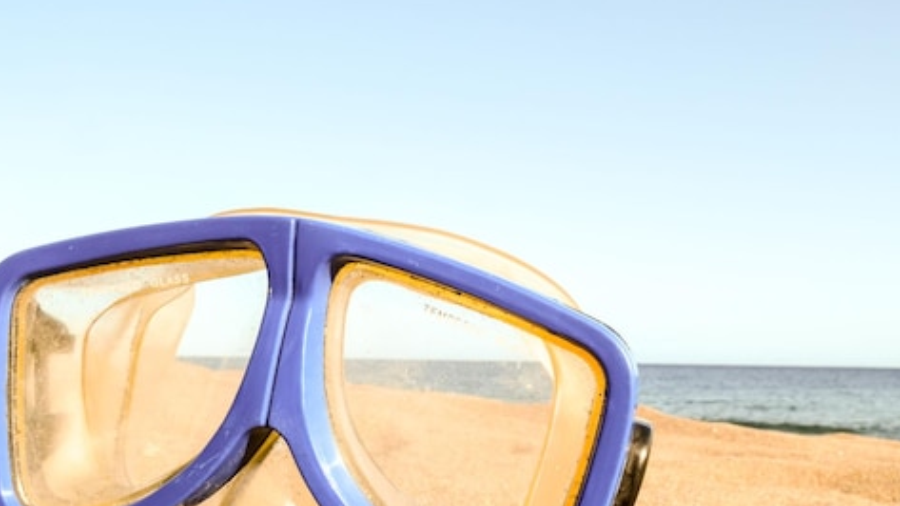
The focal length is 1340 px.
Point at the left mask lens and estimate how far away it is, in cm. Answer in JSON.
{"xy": [126, 373], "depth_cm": 35.1}
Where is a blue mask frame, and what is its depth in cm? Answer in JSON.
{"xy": [299, 392], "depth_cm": 29.3}
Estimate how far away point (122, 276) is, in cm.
32.4
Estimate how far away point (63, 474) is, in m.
0.33
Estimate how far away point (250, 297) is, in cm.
31.9
